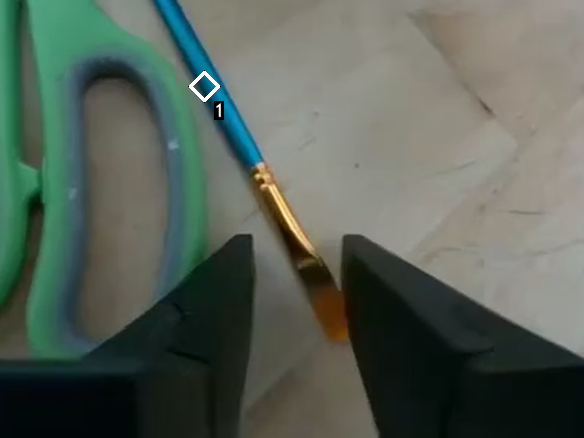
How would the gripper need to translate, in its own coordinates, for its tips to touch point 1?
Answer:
Move the gripper 2.0 centimeters to the left, 3.6 centimeters up and 0.3 centimeters forward.
